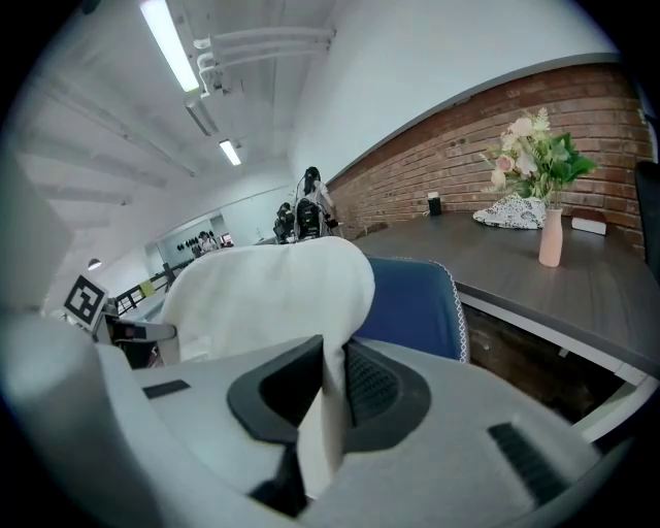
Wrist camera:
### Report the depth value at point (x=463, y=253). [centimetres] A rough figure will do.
Depth: 39 cm.

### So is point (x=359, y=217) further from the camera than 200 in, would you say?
No.

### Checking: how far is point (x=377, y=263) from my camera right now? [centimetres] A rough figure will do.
40 cm.

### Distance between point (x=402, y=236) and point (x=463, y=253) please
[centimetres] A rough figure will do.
36 cm or so.

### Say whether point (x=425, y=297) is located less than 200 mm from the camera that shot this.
No.

